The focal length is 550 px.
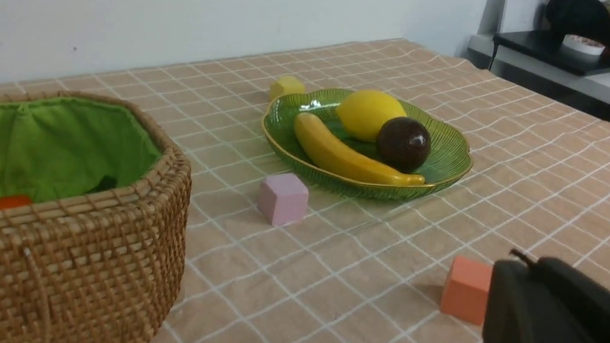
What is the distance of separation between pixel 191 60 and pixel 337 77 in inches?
9.71

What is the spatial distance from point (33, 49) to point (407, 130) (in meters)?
0.501

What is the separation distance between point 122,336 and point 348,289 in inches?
7.44

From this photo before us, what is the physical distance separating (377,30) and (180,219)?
2.969 ft

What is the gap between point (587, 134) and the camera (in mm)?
874

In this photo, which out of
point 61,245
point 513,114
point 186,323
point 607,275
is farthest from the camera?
point 513,114

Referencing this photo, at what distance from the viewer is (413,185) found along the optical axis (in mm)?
557

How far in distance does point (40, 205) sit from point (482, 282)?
0.326 m

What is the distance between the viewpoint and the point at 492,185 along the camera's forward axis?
2.207ft

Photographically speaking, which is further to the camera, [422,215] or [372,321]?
[422,215]

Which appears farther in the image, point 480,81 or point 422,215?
point 480,81

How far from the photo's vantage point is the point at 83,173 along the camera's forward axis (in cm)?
44.6

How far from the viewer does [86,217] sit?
0.308 m

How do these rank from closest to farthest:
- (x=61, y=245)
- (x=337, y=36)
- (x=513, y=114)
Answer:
(x=61, y=245), (x=513, y=114), (x=337, y=36)

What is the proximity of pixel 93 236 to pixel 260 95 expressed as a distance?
0.540 metres

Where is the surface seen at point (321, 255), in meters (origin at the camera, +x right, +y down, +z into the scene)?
(0.015, 0.077, 0.502)

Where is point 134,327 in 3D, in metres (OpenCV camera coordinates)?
(-0.109, 0.100, 0.359)

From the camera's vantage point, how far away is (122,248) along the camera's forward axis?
32.2 centimetres

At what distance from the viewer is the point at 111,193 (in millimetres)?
319

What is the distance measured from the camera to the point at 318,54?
104.3 centimetres

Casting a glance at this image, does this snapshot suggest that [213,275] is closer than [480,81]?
Yes

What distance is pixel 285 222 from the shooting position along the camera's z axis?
0.536m

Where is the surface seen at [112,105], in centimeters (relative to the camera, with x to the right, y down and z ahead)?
(-14.7, -5.0, 42.3)
